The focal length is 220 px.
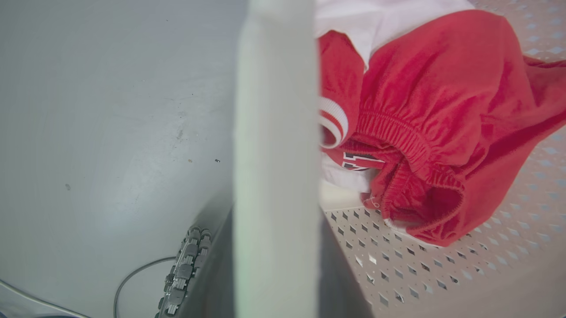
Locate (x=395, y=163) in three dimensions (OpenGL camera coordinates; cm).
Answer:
(9.7, -0.9, -18.3)

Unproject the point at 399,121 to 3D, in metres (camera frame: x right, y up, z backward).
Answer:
(0.086, 0.023, -0.157)

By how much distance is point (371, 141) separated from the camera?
172 mm

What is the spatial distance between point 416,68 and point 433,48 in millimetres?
20

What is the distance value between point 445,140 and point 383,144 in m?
0.044

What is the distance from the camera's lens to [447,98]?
0.489 feet

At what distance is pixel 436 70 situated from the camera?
150mm

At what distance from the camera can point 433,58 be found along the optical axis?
0.152m

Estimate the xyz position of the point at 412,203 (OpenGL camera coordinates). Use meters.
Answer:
(0.116, -0.045, -0.189)

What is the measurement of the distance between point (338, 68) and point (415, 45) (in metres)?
0.063

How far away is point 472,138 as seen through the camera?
157 mm

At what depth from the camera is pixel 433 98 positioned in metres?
0.149

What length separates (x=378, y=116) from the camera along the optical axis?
15.9 cm

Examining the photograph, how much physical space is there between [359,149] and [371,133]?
2.1 centimetres

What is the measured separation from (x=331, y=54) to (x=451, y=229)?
0.593 ft

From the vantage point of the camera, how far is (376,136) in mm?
163

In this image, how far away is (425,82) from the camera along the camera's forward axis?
0.493 feet

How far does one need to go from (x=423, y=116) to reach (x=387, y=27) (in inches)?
2.82
